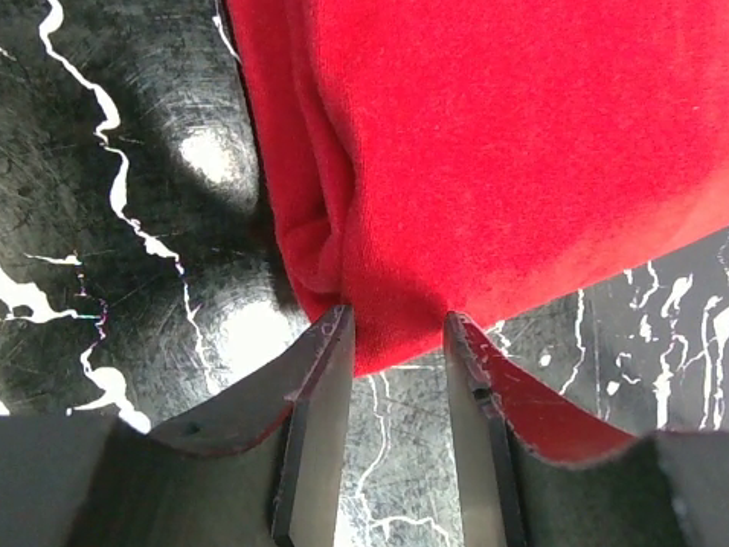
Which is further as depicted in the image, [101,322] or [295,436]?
[101,322]

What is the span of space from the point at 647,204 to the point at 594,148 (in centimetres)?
2.7

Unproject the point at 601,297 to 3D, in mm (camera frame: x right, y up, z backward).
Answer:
(99, -10, -241)

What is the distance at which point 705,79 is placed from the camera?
0.612 ft

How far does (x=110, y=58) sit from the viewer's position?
0.464 feet

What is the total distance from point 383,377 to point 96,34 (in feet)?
0.427

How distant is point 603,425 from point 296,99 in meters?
0.106

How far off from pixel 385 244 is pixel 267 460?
8.5cm

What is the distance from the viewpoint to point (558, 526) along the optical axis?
0.176 feet

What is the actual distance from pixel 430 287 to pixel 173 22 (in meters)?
0.091

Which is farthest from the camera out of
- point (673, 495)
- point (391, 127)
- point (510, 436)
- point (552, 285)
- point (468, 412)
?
point (552, 285)

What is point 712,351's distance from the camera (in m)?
0.291

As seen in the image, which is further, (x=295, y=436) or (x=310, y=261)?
(x=310, y=261)

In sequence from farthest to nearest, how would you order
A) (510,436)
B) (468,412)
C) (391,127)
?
(391,127) > (468,412) > (510,436)

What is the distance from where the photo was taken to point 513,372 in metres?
0.101

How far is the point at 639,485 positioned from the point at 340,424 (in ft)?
0.316

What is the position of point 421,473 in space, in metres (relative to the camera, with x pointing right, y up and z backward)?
(0.022, -0.074, -0.222)

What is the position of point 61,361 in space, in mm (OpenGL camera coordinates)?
(-76, -22, -156)

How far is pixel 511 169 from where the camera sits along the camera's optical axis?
0.158 metres

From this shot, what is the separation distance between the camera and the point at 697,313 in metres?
0.276

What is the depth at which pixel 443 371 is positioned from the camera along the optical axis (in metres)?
0.213

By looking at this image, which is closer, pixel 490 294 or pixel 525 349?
pixel 490 294

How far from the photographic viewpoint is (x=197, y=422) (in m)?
0.079
